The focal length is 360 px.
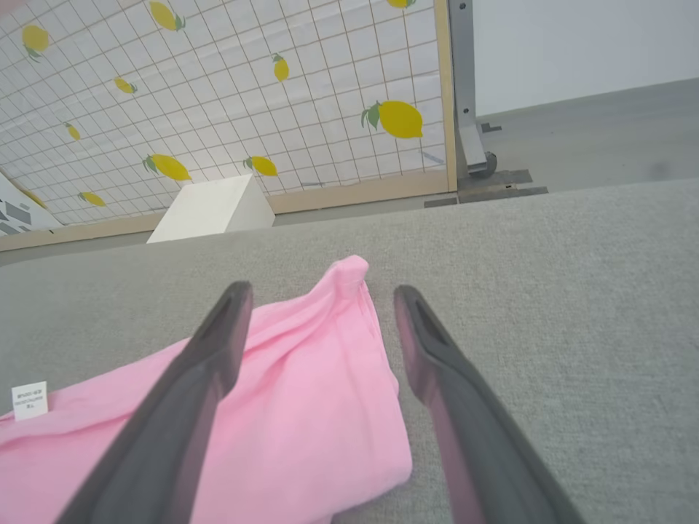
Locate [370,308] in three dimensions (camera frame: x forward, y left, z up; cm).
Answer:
(24.3, -1.4, -3.1)

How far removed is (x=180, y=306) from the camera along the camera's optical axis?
11.79 inches

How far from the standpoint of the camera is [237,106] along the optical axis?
28.75 inches

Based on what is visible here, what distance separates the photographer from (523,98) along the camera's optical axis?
2.657 feet

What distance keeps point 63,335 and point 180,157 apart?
64.7cm

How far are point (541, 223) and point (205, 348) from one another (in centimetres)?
26.1

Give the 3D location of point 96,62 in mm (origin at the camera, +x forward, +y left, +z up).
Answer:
(682, 521, 414)

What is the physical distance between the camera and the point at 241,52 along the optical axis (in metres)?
0.65

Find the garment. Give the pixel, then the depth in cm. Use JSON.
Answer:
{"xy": [295, 408], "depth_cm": 19.0}

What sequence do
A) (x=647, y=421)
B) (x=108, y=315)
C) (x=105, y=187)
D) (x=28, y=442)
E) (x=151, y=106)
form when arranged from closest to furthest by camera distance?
1. (x=647, y=421)
2. (x=28, y=442)
3. (x=108, y=315)
4. (x=151, y=106)
5. (x=105, y=187)

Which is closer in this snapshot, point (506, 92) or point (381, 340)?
point (381, 340)

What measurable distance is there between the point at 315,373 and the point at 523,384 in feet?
0.36

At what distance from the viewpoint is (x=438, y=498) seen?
0.17m

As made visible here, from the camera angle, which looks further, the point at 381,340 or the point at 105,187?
the point at 105,187

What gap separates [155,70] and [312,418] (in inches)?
30.67

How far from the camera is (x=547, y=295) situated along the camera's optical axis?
0.750 ft

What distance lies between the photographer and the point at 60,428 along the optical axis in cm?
21.0

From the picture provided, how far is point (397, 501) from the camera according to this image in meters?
0.17
